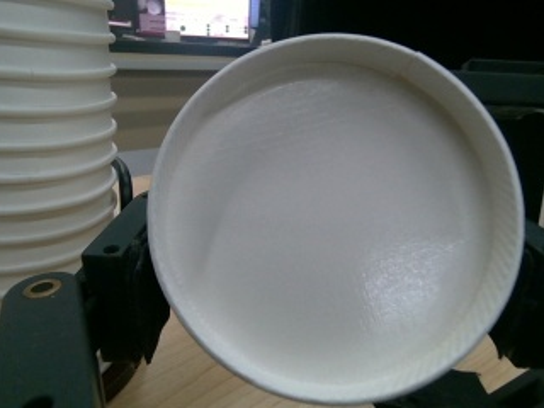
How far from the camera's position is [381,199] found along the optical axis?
0.270 feet

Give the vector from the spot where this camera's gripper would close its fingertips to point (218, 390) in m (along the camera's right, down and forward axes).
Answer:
(-0.043, 0.108, 0.113)

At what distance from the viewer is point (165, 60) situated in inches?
60.52

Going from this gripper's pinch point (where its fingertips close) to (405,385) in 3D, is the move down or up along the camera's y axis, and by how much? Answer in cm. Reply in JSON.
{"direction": "down", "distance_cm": 2.6}

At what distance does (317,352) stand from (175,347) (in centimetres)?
20.7

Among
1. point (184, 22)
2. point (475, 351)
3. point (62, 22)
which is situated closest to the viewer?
point (62, 22)

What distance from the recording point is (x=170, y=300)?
7.2 centimetres

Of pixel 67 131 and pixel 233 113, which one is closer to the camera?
pixel 233 113

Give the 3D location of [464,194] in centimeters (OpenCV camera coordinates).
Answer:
(4.2, -0.2, 8.0)

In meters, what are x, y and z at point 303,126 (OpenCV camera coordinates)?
(0.007, -0.018, 0.085)

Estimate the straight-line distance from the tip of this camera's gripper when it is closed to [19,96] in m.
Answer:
0.118

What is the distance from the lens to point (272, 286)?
0.079 metres

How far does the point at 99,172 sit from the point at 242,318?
5.21 inches

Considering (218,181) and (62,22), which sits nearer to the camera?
(218,181)

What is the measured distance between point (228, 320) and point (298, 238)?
0.023m

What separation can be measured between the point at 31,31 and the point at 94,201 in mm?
77

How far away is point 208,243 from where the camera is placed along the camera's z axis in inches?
3.20

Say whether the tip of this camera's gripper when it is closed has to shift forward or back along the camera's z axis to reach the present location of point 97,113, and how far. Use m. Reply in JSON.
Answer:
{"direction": "forward", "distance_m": 0.053}

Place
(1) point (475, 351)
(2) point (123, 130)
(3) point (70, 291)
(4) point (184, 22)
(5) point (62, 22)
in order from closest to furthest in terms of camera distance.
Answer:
1. (3) point (70, 291)
2. (5) point (62, 22)
3. (1) point (475, 351)
4. (2) point (123, 130)
5. (4) point (184, 22)

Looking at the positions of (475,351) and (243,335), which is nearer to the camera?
(243,335)

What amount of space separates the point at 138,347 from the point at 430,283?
0.206 ft

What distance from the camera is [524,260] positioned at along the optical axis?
75mm

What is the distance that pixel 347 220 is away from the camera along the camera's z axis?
3.22 inches

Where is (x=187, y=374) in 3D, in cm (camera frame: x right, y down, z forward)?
(-5.4, 10.9, 23.5)

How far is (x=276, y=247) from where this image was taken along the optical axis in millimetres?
81

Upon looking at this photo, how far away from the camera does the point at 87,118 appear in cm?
16.1

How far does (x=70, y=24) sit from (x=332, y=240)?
0.445ft
